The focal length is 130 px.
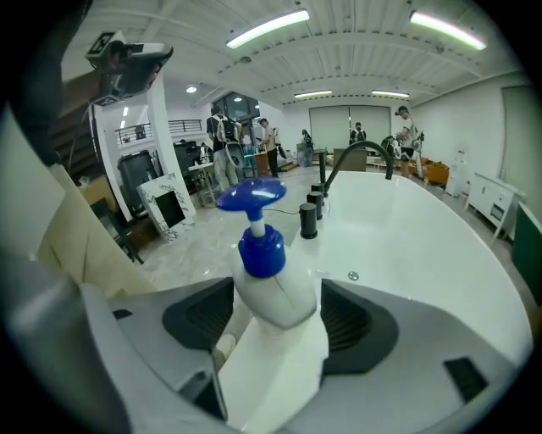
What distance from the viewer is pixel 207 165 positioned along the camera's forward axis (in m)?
1.928

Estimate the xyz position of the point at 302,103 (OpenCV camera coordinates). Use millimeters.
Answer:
(1262, -5016, 4453)

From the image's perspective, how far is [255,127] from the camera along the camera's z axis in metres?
6.090

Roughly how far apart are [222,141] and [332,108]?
5.364 meters

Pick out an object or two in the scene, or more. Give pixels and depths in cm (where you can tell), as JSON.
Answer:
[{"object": "dark arched spout", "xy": [362, 143], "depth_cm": 36.7}, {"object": "bottle", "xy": [273, 292]}]

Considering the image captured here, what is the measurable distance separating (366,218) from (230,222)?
159.4 centimetres

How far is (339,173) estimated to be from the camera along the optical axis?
1.048 metres

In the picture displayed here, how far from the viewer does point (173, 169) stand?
1640 mm

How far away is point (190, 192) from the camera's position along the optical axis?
2.272 m

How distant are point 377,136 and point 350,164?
4.763 meters

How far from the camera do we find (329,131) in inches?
188.66

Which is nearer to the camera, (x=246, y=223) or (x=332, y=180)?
(x=332, y=180)

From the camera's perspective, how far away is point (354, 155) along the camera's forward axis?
1.476 m

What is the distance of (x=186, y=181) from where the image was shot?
2.212 m

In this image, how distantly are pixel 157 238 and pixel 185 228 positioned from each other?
545mm

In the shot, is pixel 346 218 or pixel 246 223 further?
pixel 246 223

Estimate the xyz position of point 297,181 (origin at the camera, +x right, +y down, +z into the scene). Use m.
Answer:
(0.592, -0.902, 3.107)

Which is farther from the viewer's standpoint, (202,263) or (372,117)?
(372,117)
